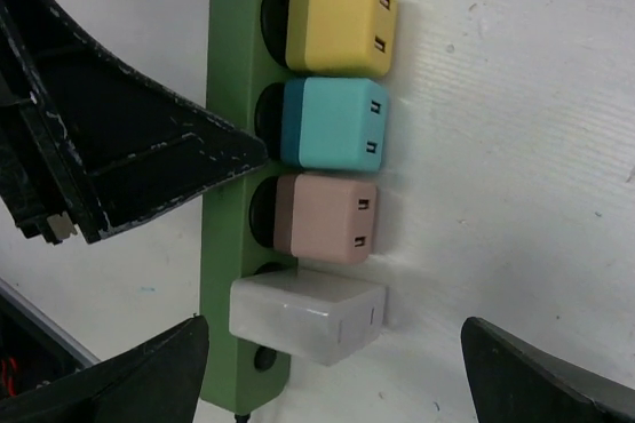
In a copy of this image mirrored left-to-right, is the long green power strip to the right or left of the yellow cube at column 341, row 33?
Right.
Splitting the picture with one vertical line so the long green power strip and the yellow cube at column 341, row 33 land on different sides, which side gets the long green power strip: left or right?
Left.
